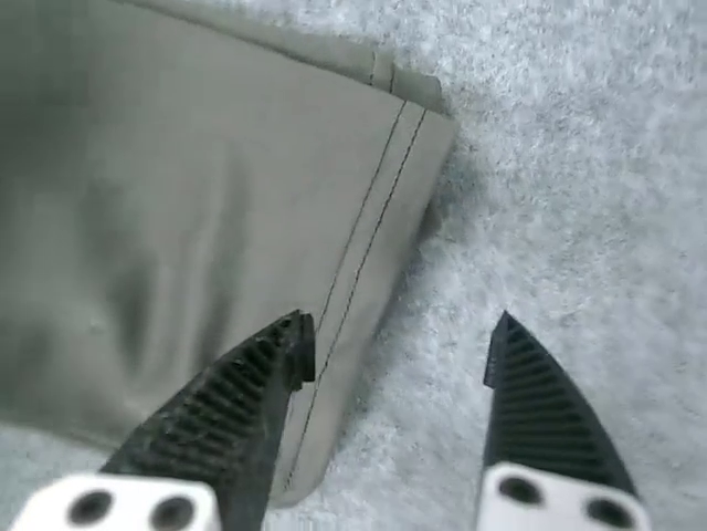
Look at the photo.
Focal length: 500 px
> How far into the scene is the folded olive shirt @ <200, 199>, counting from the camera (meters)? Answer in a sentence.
The folded olive shirt @ <200, 199> has a depth from the camera of 0.183m.
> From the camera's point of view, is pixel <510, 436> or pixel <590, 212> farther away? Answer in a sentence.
Between pixel <590, 212> and pixel <510, 436>, the greater distance from the camera belongs to pixel <590, 212>.
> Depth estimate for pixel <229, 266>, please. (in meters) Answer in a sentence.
In this image, the depth of pixel <229, 266> is roughly 0.188m.
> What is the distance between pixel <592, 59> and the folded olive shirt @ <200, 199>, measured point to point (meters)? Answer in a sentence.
The 3D distance between pixel <592, 59> and the folded olive shirt @ <200, 199> comes to 0.145m.
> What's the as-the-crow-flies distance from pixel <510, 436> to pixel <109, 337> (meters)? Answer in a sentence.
Taking depth into account, pixel <510, 436> and pixel <109, 337> are 0.162m apart.
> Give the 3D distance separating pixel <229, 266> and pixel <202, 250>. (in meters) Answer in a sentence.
Pixel <229, 266> and pixel <202, 250> are 0.011m apart.
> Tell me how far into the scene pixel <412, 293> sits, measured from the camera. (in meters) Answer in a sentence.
Pixel <412, 293> sits 0.188m from the camera.
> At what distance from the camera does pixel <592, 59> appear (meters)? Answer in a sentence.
Pixel <592, 59> has a depth from the camera of 0.171m.
